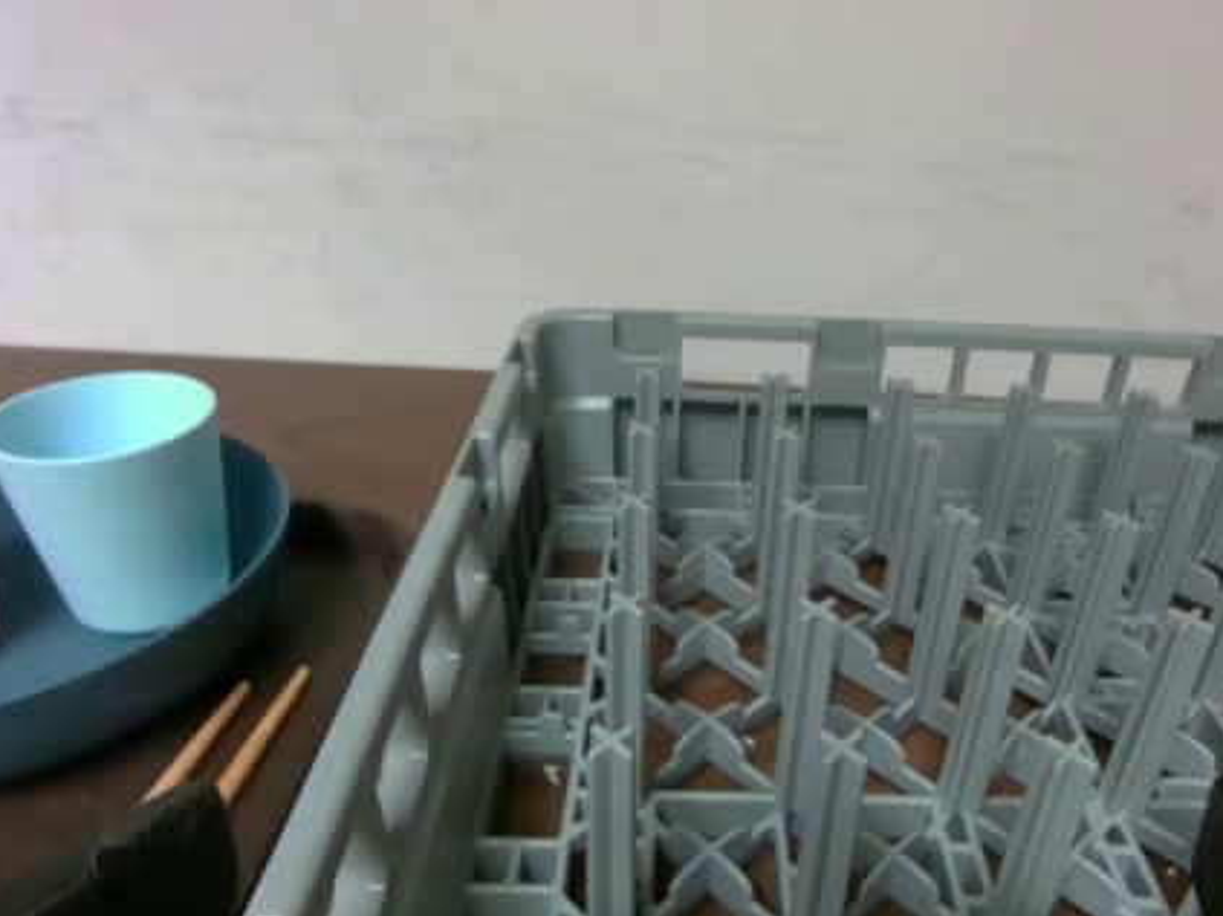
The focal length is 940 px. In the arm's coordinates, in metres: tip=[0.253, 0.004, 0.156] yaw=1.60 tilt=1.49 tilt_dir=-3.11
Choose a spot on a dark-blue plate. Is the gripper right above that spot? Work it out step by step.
Dark-blue plate: pixel (65, 683)
Spot straight below the gripper: below the image
Offset right in the image ≈ -0.194 m
Offset up in the image ≈ 0.151 m
Image right, in the arm's axes = (cos(yaw), sin(yaw)) = (cos(1.60), sin(1.60)) = (-0.029, 1.000)
Image up, in the arm's axes = (-sin(yaw), cos(yaw)) = (-1.000, -0.029)
Move = offset right × image right + offset up × image up = -0.194 × (-0.029, 1.000) + 0.151 × (-1.000, -0.029) = (-0.145, -0.198) m
Goal = tip + move = (0.253, 0.004) + (-0.145, -0.198) = (0.108, -0.194) m
Length of the move = √((-0.145)² + (-0.198)²) = 0.245 m
Lined up (within 0.02 m)? 0.245 ≥ 0.02, so no
